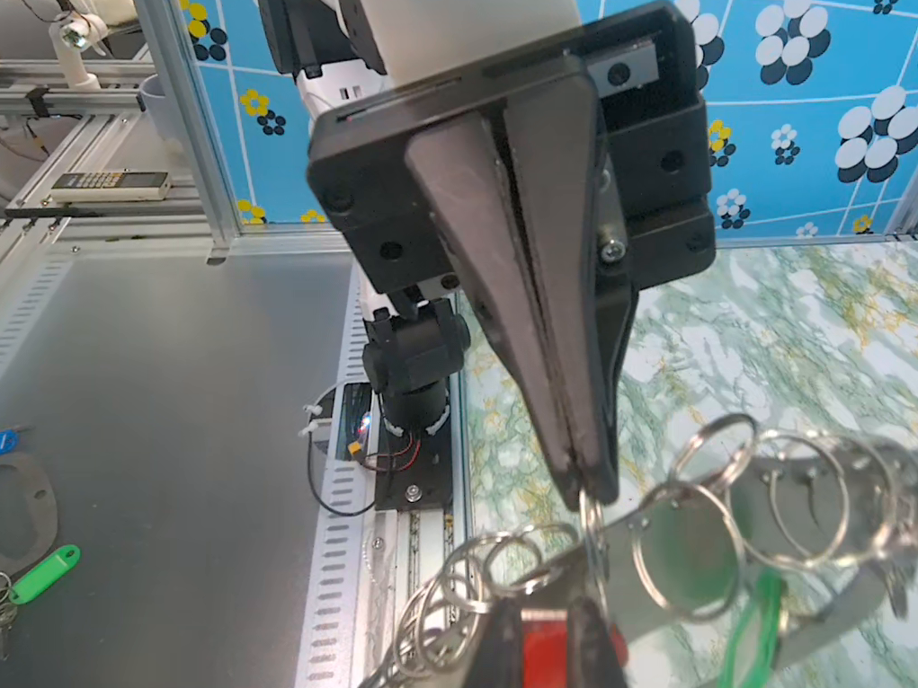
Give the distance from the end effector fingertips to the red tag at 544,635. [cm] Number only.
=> 1.8
